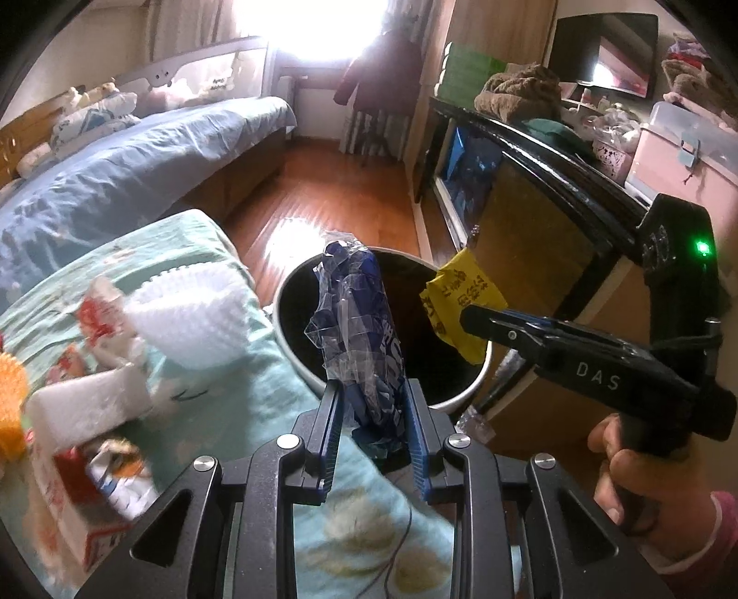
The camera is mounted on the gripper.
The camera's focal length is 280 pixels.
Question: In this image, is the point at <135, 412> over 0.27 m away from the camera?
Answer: No

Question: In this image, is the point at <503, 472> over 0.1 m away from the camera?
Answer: No

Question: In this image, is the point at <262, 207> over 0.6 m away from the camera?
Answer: Yes

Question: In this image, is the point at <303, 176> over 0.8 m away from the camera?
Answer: Yes

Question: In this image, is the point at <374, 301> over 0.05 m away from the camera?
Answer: Yes

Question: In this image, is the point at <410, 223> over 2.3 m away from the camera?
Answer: No

